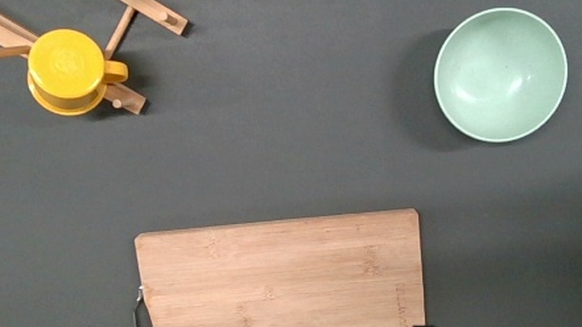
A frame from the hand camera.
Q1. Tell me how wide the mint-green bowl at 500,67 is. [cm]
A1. 13.2

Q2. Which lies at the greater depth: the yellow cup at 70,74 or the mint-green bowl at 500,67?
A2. mint-green bowl

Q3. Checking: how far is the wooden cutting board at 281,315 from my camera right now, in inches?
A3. 24.0

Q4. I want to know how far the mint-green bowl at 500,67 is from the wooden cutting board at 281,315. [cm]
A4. 37.7

